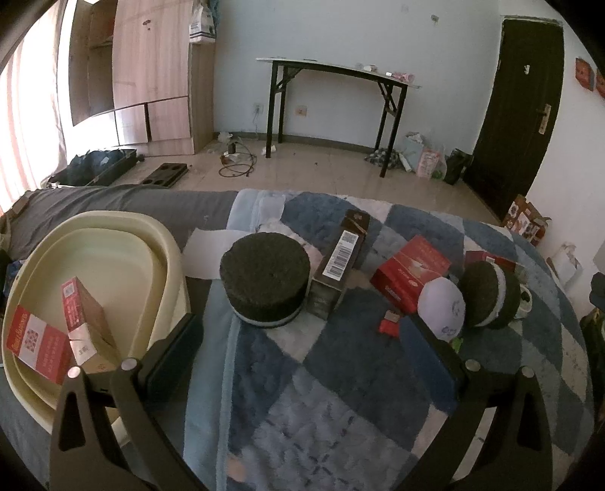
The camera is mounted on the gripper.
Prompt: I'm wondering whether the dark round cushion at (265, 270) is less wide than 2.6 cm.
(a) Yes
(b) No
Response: b

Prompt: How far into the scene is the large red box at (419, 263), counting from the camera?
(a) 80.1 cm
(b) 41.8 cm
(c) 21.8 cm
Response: c

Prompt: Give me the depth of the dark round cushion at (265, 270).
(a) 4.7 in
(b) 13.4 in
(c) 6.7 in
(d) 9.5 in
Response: c

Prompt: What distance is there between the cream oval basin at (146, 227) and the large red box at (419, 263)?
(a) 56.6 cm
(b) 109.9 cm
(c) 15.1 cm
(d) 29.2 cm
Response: d

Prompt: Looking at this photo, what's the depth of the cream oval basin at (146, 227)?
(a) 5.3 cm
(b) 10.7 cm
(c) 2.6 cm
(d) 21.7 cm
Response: d

